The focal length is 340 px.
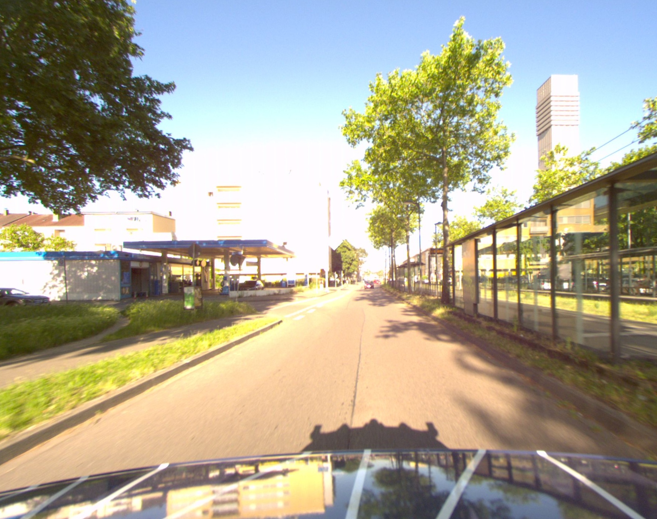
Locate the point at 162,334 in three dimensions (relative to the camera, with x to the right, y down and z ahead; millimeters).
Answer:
(-4880, 2293, 10763)

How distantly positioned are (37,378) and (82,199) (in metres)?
17.5

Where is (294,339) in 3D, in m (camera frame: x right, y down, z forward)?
(-0.89, 2.29, 9.61)

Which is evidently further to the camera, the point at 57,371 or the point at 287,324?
the point at 287,324

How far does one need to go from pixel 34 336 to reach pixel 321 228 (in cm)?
5661

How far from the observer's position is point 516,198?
122 feet

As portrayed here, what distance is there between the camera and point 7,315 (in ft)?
45.7

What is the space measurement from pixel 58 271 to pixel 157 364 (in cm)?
3093

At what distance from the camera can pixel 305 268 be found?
207 ft

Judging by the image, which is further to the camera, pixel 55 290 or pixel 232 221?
pixel 232 221

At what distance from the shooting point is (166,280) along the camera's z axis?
37.0 meters

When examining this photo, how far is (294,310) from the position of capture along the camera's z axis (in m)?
18.7

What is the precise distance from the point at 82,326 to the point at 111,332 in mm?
1712

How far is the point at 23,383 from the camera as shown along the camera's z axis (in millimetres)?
5831

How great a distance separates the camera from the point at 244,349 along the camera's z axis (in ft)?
28.2

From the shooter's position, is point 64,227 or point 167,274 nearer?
point 167,274

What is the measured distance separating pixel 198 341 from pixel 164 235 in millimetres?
65623

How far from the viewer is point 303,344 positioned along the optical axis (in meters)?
8.94

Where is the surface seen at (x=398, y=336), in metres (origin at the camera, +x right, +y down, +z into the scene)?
(2.06, 2.21, 9.42)

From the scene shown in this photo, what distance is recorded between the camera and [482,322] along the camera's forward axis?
8.93m

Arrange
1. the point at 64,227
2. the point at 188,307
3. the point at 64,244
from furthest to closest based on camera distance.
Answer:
1. the point at 64,227
2. the point at 64,244
3. the point at 188,307

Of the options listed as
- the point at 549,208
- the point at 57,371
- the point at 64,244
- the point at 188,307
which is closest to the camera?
the point at 549,208

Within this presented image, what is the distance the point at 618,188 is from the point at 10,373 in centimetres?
987
